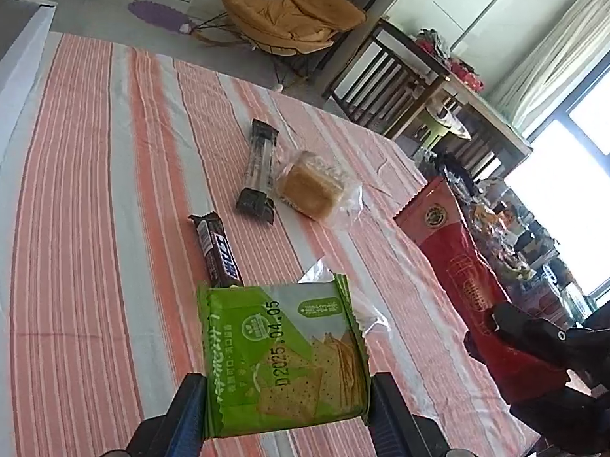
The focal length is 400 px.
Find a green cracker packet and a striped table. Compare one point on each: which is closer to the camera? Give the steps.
Green cracker packet: pixel (283, 357), depth ~ 12.0 cm
Striped table: pixel (71, 235), depth ~ 28.3 cm
Comparison: 12.0 < 28.3
Closer to the camera: green cracker packet
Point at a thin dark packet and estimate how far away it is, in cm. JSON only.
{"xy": [256, 172], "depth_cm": 45.9}
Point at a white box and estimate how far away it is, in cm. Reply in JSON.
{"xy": [5, 93], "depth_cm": 19.9}
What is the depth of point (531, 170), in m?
2.895
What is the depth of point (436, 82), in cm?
183.0
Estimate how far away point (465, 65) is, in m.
2.508
